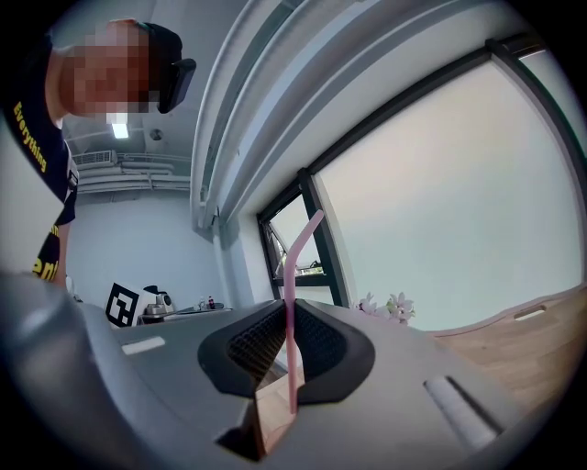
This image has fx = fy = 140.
**Looking at this photo, what's the depth of the thin pink straw?**
0.102 m

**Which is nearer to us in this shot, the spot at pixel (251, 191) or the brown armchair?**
not visible

**Between the spot at pixel (398, 167) and the spot at pixel (274, 278), what's the distance?**
1.532 m

